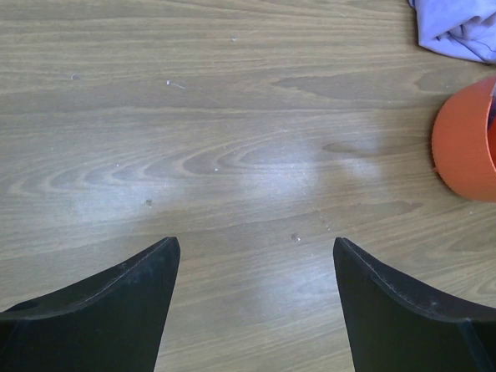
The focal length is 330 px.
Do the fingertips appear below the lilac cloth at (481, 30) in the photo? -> Yes
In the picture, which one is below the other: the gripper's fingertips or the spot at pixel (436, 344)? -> The spot at pixel (436, 344)
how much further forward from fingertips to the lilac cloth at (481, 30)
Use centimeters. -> ~33.6 centimeters
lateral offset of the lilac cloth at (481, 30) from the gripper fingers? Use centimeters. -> Right: 26.7 centimeters
